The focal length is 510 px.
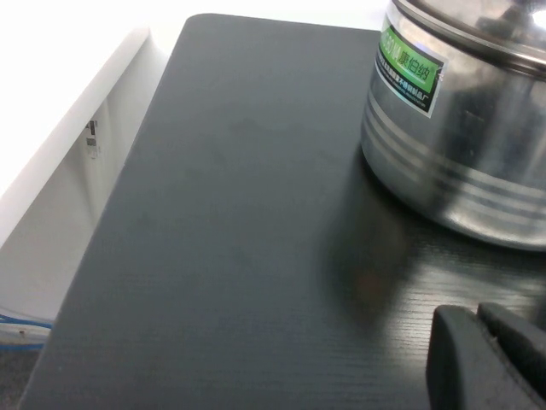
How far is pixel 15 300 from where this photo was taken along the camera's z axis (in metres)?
0.657

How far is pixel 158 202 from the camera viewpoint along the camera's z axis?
1.132ft

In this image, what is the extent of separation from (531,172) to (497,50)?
0.075 metres

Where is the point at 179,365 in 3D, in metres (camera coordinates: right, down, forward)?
(-0.044, 0.075, 0.254)

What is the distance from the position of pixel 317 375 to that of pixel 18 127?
1.120 feet

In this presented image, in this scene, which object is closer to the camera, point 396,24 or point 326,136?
point 396,24

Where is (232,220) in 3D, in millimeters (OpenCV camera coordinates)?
(-24, 6, 336)

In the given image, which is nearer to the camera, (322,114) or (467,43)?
(467,43)

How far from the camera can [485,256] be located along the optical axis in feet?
1.089

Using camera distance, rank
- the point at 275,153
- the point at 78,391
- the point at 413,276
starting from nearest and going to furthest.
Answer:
the point at 78,391 → the point at 413,276 → the point at 275,153

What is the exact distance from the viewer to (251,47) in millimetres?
544

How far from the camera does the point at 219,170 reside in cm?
37.7

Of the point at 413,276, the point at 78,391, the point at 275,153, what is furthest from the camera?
the point at 275,153

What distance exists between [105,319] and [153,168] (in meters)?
0.135

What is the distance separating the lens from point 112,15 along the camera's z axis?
622 millimetres

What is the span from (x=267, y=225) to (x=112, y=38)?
0.376m

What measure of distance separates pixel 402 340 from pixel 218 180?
6.61 inches

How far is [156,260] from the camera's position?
12.01 inches

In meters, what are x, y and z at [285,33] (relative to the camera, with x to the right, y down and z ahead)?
(0.017, -0.199, 0.579)

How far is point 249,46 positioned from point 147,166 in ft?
0.764

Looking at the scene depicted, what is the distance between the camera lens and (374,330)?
27.9cm

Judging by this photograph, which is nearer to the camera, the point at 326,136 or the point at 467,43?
the point at 467,43

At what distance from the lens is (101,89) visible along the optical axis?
54.3 centimetres
